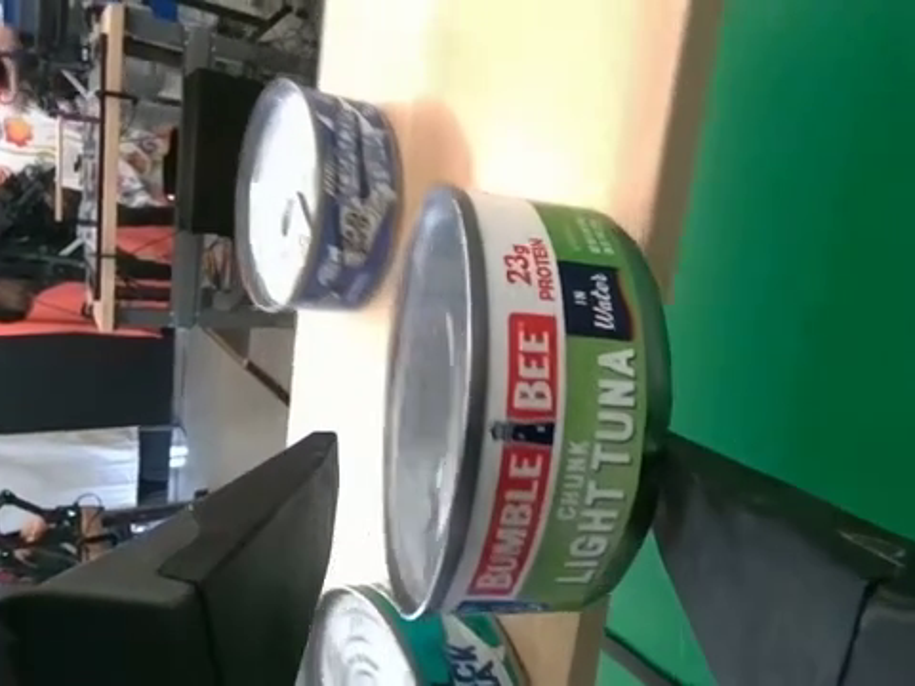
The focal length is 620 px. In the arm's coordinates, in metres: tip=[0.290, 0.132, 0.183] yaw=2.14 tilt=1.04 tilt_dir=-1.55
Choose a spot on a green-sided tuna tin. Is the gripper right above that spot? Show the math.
Green-sided tuna tin: pixel (527, 408)
Spot straight below the gripper: (913, 437)
Offset right in the image ≈ 0.018 m, ignoring height (the point only appears left of the landing spot because of the viewpoint)
Offset up in the image ≈ 0.008 m
Image right, in the arm's axes = (cos(yaw), sin(yaw)) = (cos(2.14), sin(2.14)) = (-0.539, 0.842)
Image up, in the arm's axes = (-sin(yaw), cos(yaw)) = (-0.842, -0.539)
Move = offset right · image right + offset up · image up = 0.018 · (-0.539, 0.842) + 0.008 · (-0.842, -0.539) = (-0.016, 0.011) m
Target = tip + move = (0.290, 0.132) + (-0.016, 0.011) = (0.274, 0.143) m
Distance to move = √((-0.016)² + 0.011²) = 0.019 m
Lined up (within 0.02 m)? 0.019 < 0.02, so yes
